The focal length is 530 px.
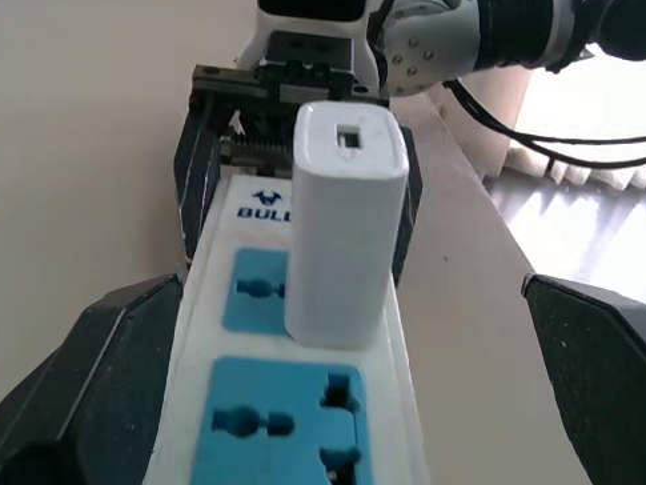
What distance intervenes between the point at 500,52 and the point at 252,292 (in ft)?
0.731

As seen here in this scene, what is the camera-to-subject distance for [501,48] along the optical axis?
28.9cm

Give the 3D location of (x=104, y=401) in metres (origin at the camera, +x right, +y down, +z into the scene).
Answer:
(-0.028, 0.020, 0.065)

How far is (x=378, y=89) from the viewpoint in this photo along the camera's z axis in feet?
0.741

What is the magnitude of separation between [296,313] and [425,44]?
21.2 cm

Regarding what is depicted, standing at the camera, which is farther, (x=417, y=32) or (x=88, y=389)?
(x=417, y=32)

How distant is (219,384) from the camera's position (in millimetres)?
110

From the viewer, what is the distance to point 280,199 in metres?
0.178

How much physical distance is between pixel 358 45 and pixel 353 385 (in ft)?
0.520

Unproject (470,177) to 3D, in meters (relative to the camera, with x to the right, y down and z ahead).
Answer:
(0.086, -0.038, 0.312)

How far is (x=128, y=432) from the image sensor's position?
74mm

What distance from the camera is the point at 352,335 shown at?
0.400ft

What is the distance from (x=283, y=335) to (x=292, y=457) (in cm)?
3.2

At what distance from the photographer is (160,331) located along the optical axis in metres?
0.094

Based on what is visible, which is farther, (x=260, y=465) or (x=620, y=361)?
(x=260, y=465)

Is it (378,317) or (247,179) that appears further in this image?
(247,179)

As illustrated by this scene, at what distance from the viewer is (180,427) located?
0.101 meters
